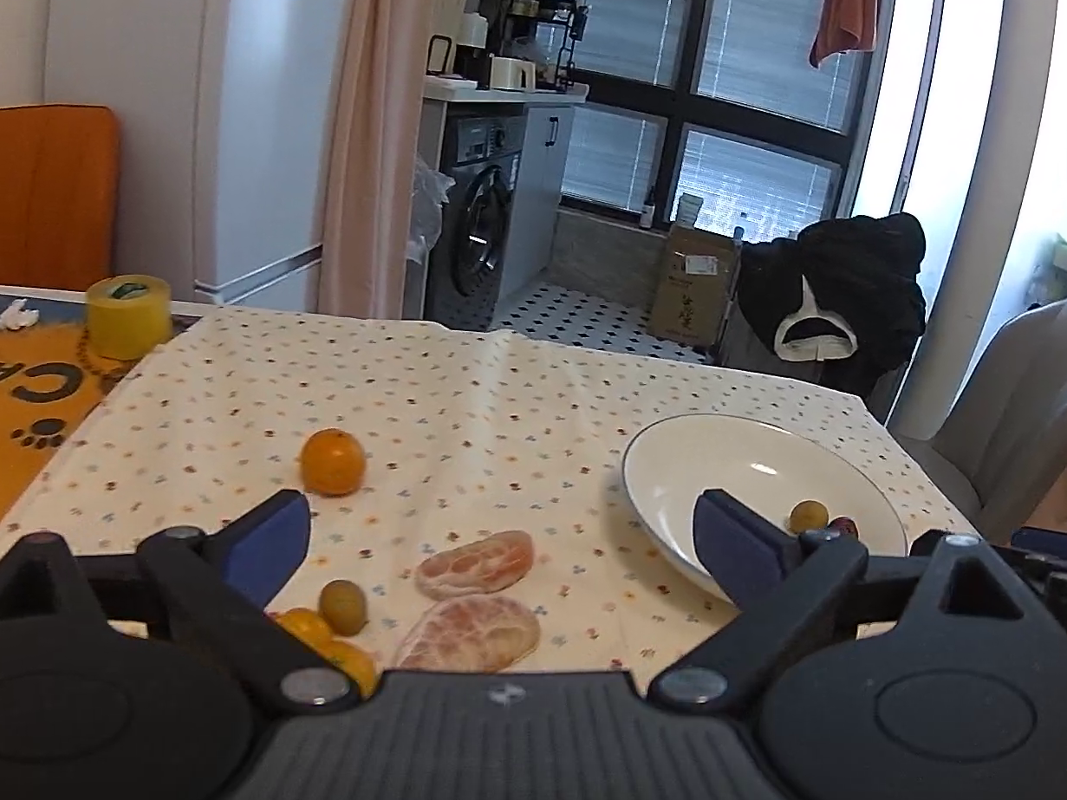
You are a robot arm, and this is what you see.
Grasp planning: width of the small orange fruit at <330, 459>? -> 4.0 centimetres
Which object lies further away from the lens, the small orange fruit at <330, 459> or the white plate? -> the white plate
